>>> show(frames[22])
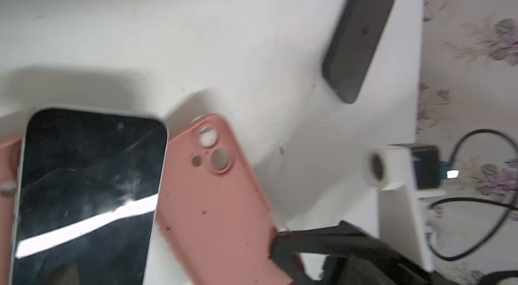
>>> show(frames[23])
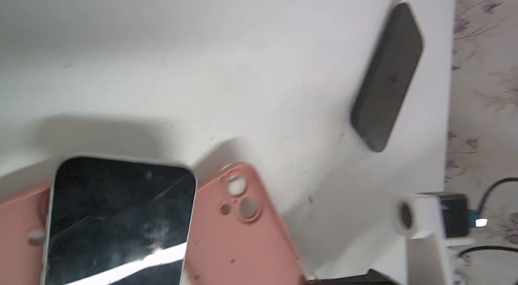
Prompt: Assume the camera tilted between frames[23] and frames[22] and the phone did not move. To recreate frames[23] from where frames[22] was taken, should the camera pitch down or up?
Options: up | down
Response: up

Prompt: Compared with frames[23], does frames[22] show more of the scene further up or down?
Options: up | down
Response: down

